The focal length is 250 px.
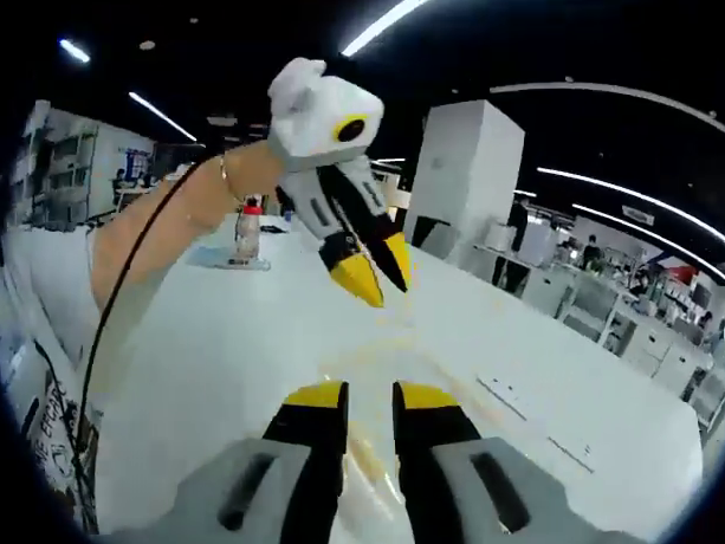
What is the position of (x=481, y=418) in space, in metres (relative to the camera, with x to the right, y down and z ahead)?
(0.170, 0.211, 0.285)

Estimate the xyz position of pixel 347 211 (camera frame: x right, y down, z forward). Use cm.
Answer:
(-1.3, -5.3, 21.2)

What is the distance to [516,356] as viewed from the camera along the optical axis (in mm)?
455

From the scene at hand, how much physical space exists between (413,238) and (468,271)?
2.781ft

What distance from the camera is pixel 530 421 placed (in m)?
0.27

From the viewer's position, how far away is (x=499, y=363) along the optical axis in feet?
1.40

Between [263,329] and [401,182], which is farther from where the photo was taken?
[401,182]

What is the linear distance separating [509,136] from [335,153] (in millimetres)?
3727

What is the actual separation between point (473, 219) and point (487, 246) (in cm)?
46.4

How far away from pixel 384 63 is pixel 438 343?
3402mm

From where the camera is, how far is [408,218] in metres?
3.64

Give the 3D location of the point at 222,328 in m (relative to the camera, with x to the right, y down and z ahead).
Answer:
(-0.244, 0.097, 0.381)

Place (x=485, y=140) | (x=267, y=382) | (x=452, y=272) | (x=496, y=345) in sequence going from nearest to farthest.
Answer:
(x=267, y=382) < (x=496, y=345) < (x=452, y=272) < (x=485, y=140)

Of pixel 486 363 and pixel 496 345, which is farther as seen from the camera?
pixel 496 345

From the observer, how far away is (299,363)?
349 millimetres

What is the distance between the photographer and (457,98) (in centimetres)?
271.2

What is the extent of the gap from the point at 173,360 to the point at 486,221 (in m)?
3.35

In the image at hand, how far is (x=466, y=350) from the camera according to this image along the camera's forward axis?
1.514ft

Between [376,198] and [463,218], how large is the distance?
2.83 m

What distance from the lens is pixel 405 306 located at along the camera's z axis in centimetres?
62.5

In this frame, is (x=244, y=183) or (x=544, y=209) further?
(x=544, y=209)

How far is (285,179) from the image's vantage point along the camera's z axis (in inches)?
6.86

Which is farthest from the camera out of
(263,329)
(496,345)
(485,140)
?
(485,140)
